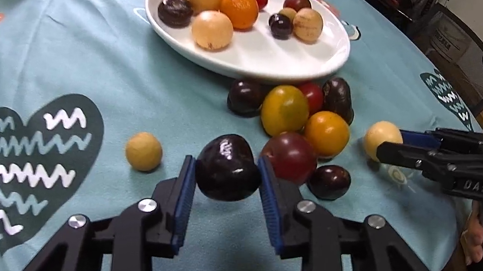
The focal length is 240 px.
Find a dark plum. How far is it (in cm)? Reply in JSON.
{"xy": [227, 167], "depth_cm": 10.8}
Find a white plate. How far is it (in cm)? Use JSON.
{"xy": [257, 60], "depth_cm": 24.5}
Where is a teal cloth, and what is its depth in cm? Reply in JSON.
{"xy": [71, 57], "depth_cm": 21.2}
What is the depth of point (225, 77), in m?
0.23
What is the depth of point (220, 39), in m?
0.23
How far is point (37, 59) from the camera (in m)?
0.20
